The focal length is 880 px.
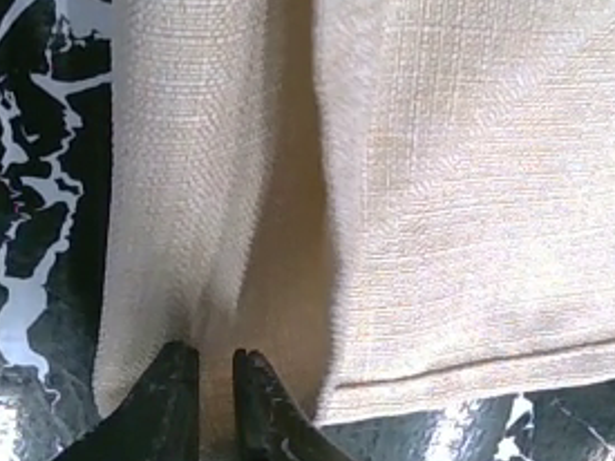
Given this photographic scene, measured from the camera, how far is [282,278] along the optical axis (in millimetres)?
161

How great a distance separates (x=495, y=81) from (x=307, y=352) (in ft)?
0.203

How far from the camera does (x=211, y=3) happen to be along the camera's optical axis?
0.405ft

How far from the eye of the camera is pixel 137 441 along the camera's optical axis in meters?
0.097

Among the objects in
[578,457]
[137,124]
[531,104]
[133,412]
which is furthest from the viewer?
[578,457]

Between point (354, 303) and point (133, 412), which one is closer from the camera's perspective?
point (133, 412)

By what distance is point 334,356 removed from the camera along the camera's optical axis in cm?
17.4

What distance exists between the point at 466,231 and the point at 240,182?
0.179ft

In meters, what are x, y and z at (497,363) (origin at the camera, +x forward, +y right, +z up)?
(0.201, 0.043, -0.030)

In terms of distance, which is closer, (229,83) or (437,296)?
(229,83)

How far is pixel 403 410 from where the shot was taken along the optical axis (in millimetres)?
194

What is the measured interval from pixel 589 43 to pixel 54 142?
99 millimetres

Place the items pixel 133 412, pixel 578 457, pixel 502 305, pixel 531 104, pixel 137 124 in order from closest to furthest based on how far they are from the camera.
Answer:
pixel 133 412 → pixel 137 124 → pixel 531 104 → pixel 502 305 → pixel 578 457

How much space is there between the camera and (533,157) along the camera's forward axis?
0.575ft

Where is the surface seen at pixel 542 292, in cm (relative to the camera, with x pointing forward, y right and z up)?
(19.7, 5.1, -1.4)

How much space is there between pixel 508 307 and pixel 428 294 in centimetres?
2.4

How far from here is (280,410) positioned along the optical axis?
0.111m

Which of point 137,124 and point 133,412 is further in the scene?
point 137,124

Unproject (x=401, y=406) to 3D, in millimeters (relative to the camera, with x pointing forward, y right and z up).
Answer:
(192, 20, -39)

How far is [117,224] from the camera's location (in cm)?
13.6

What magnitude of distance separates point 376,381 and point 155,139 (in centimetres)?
8.2

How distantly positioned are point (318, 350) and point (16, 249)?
62 mm

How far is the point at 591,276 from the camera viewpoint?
0.661 ft
